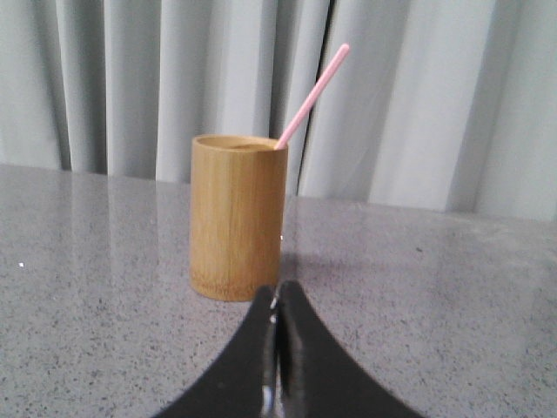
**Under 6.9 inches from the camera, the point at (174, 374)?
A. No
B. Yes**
A

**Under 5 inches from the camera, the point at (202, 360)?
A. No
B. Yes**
A

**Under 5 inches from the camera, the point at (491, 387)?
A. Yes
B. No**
B

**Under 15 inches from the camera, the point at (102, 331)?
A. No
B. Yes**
B

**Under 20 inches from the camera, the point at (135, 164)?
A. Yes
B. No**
B

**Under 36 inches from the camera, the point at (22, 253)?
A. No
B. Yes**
B

